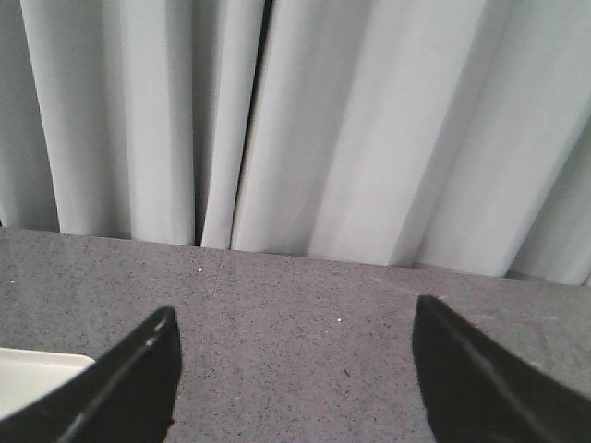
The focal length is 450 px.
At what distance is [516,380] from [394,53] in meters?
0.507

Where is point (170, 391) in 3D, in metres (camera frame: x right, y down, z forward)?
(-0.027, 0.040, 0.101)

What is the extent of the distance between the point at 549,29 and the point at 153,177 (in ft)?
1.658

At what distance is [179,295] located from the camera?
1.894 feet

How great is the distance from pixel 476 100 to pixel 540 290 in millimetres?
304

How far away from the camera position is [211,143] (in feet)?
1.878

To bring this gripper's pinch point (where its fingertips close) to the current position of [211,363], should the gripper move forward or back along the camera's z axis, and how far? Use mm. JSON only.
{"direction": "forward", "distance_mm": 386}

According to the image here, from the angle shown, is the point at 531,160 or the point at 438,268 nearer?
the point at 531,160

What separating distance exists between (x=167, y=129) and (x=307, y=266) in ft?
0.880

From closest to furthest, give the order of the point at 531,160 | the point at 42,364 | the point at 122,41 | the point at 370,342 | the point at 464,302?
1. the point at 42,364
2. the point at 122,41
3. the point at 370,342
4. the point at 531,160
5. the point at 464,302

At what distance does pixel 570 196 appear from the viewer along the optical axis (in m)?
0.650

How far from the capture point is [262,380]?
0.492 metres

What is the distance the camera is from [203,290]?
23.22 inches

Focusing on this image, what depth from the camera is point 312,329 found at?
55.9cm

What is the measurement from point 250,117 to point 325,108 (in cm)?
9.5

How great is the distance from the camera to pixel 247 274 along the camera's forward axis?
624mm

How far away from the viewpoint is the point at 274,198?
0.621 meters

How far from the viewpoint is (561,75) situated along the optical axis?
1.747ft

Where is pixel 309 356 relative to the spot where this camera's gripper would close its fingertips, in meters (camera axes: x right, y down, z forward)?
(0.017, 0.136, 0.409)

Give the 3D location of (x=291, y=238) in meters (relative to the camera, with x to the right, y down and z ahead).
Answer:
(-0.002, 0.042, 0.687)

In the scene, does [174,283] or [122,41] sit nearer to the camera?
[122,41]

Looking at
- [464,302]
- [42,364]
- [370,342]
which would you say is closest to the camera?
[42,364]

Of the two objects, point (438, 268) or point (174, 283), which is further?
point (438, 268)

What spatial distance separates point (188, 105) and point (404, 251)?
0.372 meters

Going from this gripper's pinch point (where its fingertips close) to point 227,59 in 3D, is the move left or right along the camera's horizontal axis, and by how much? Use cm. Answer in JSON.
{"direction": "left", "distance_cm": 7.4}

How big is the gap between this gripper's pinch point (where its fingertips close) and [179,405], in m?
0.396

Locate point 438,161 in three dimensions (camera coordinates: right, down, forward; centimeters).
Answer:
(18.7, -6.4, 58.8)
